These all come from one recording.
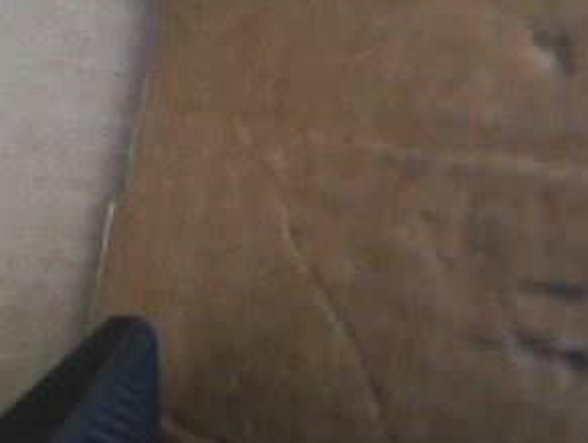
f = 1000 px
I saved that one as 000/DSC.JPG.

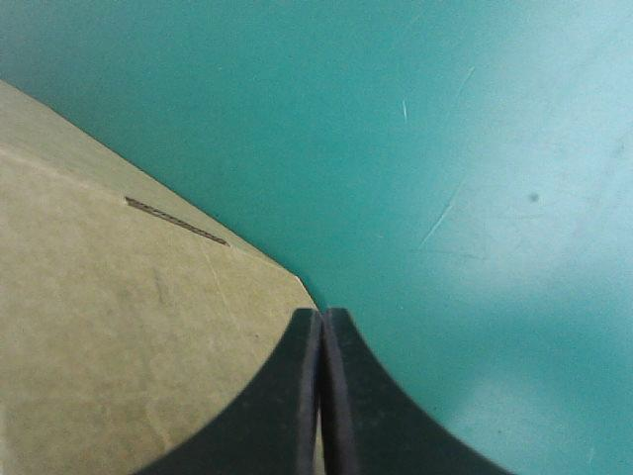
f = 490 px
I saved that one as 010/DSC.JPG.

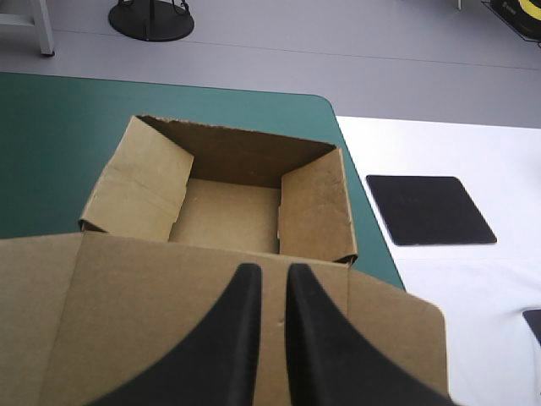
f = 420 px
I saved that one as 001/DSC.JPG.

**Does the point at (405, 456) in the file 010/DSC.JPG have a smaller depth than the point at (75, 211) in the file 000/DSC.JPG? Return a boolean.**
true

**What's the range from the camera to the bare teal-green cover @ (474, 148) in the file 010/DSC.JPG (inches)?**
9.0

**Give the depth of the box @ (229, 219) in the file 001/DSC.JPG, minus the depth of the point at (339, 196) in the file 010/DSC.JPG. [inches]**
9.8

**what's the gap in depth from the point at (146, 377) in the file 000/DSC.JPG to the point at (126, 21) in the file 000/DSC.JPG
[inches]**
1.9

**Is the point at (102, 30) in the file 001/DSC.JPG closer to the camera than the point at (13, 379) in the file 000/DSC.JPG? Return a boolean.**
false

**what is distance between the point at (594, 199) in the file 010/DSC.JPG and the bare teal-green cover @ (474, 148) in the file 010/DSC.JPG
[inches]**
2.1

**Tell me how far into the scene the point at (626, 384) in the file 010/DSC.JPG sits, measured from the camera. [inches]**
7.4

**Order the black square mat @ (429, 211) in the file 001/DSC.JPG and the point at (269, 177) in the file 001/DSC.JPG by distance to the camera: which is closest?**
point at (269, 177) in the file 001/DSC.JPG

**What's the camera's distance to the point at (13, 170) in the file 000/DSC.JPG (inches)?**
6.4

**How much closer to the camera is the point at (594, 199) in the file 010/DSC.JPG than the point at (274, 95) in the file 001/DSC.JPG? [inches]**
24.0

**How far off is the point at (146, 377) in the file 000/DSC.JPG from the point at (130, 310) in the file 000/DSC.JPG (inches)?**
1.4

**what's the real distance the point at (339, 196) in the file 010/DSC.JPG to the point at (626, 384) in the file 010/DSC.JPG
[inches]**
5.8

